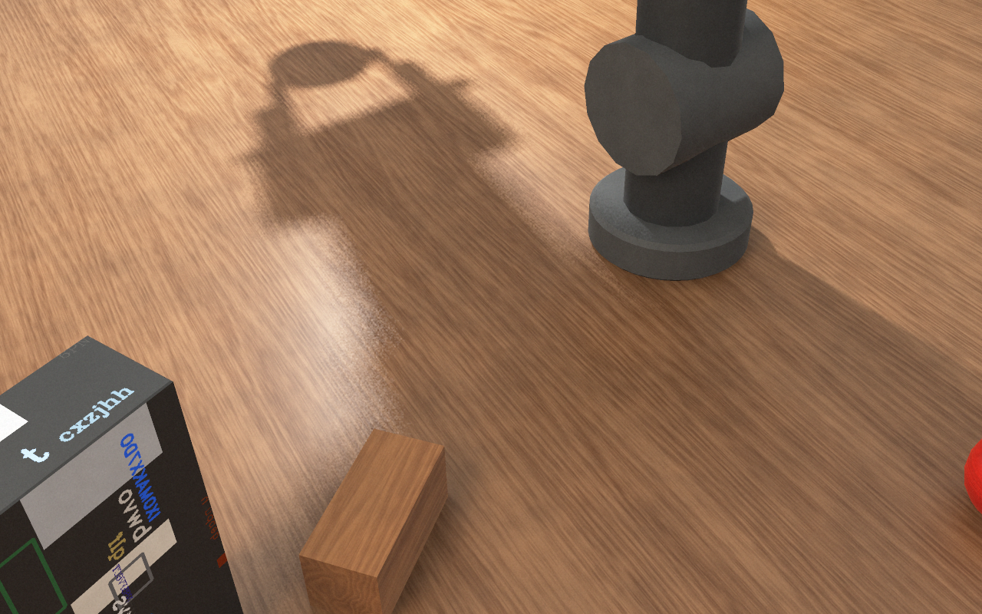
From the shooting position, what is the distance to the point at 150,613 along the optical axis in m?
0.474

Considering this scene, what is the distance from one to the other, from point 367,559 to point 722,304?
36.1 cm

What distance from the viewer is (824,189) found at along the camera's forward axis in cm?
89.0

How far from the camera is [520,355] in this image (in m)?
0.730

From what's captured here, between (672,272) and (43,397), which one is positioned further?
(672,272)

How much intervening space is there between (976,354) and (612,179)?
1.009 feet

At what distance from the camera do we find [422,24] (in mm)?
1178

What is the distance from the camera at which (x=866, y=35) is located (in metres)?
1.130

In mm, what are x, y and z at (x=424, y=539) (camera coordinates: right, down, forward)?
(-39, 138, 600)

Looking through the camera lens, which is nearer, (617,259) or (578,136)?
(617,259)

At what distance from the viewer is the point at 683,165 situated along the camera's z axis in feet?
2.478

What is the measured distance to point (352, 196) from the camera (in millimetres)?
897

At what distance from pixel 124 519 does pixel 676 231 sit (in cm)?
48.5

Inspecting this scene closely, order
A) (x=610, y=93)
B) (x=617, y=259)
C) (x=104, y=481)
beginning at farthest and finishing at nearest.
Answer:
(x=617, y=259) → (x=610, y=93) → (x=104, y=481)

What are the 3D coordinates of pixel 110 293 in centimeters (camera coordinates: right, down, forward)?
(-30.0, -1.1, 79.7)

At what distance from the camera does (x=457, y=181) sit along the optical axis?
0.913 meters

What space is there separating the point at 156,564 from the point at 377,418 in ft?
0.776

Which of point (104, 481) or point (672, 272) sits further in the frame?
point (672, 272)

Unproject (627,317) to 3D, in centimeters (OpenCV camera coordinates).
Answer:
(10.2, 0.8, 76.1)

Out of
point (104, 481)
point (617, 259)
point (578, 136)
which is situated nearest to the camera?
point (104, 481)

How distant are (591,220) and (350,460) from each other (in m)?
0.291

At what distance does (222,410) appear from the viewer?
2.276ft

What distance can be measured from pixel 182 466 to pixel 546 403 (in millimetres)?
295
